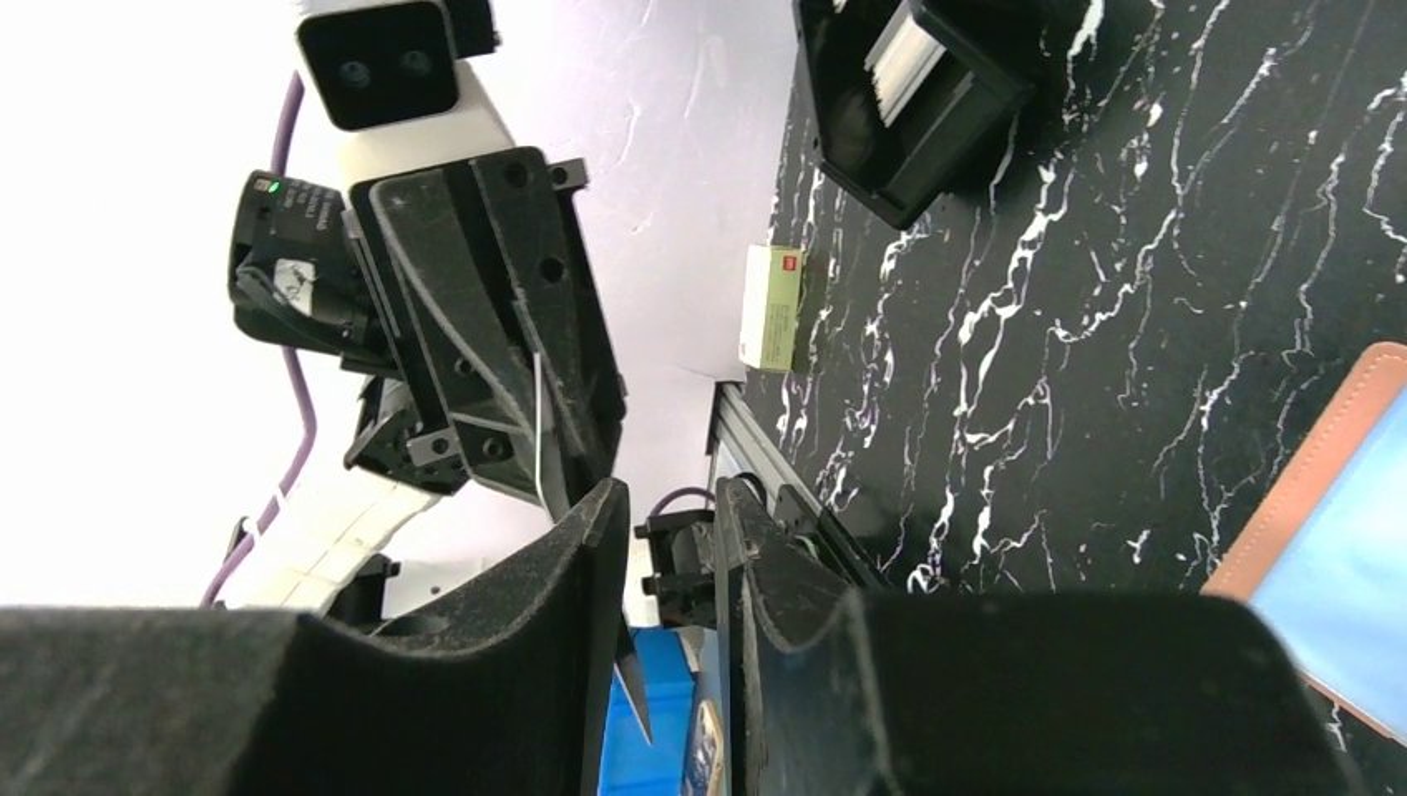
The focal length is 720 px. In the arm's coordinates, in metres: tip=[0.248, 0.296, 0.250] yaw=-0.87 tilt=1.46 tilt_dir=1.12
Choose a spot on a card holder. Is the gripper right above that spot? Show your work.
Card holder: pixel (1311, 567)
Where the gripper would land: (1356, 511)
Gap right in the image ~ -0.016 m
Gap up in the image ~ -0.016 m
Image right, in the arm's axes = (cos(yaw), sin(yaw)) = (cos(-0.87), sin(-0.87)) = (0.645, -0.764)
Image up, in the arm's axes = (-sin(yaw), cos(yaw)) = (0.764, 0.645)
Move = gap right * image right + gap up * image up = -0.016 * (0.645, -0.764) + (-0.016) * (0.764, 0.645) = (-0.023, 0.002) m
New position = tip + move = (0.248, 0.296) + (-0.023, 0.002) = (0.225, 0.298) m
Length of the move = sqrt((-0.023)**2 + 0.002**2) = 0.023 m
Lined up (within 0.02 m)? 0.023 >= 0.02, so no
